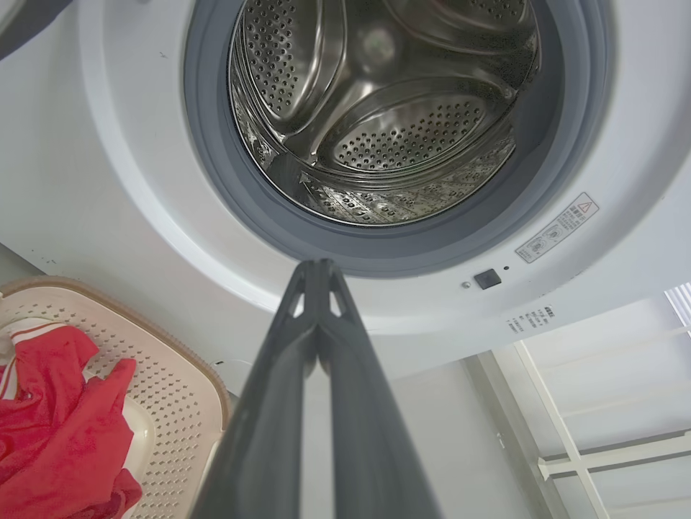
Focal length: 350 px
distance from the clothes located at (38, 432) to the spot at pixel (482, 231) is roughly 0.490 metres
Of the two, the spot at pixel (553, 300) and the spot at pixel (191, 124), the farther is the spot at pixel (553, 300).
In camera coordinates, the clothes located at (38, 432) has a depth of 0.332 metres.
